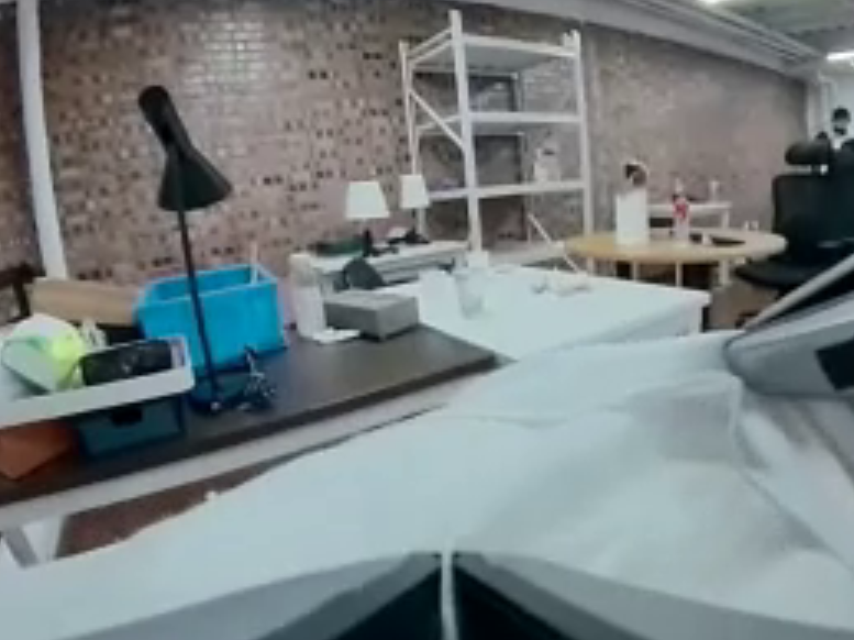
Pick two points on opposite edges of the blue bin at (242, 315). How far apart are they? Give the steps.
Actual span ≈ 27.7 cm
Edges: (146, 332), (279, 306)
Span in pixels = √((279 − 146)² + (332 − 306)²) = 136 px
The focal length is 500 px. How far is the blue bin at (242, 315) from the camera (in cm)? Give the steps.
Depth = focal length × actual span ÷ span in pixels = 500 × 27.7 ÷ 136 = 101.8 cm
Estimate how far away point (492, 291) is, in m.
1.336
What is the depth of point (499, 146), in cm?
344.0
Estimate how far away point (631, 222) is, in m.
2.027
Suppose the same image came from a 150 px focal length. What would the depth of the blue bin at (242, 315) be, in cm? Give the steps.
Depth = focal length × actual span ÷ span in pixels = 150 × 27.7 ÷ 136 = 30.6 cm
